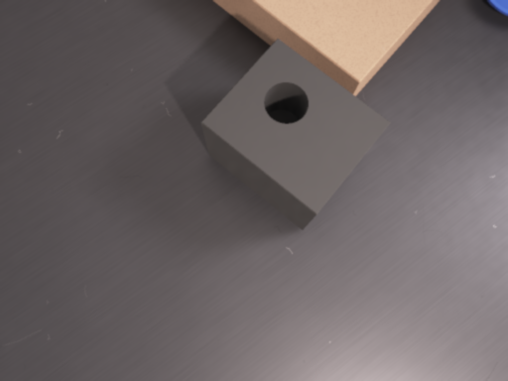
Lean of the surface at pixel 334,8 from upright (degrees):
90 deg
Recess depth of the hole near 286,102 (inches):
1.5 inches
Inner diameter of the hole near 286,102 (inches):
1.0 inches
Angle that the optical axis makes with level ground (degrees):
77 deg
